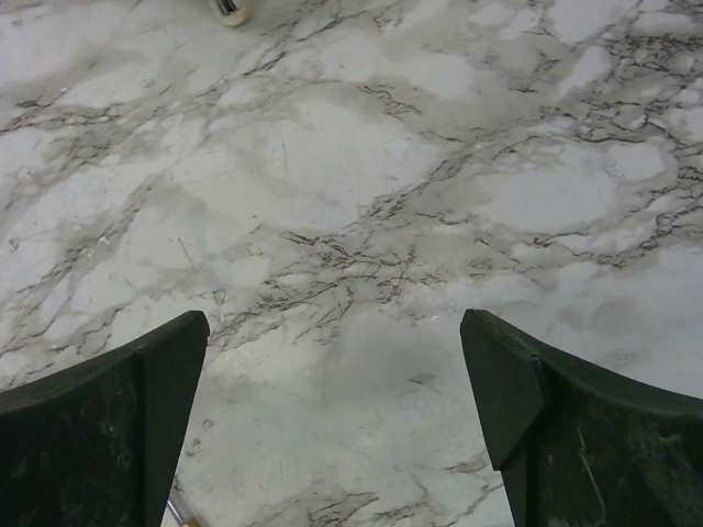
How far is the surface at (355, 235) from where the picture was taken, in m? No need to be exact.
0.25
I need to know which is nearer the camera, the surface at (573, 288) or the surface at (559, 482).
surface at (559, 482)
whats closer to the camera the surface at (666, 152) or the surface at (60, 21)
surface at (666, 152)
